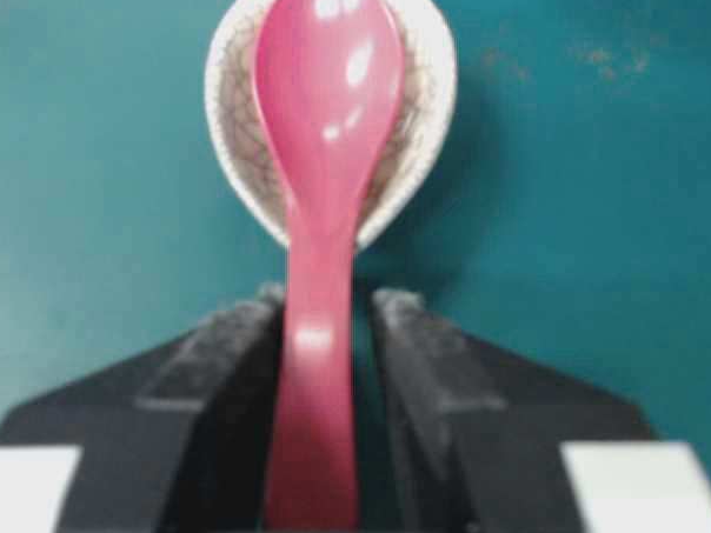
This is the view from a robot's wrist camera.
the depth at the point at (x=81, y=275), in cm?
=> approx. 19.8 cm
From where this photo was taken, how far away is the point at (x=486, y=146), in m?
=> approx. 0.215 m
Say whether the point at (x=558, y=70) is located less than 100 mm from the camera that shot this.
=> nope
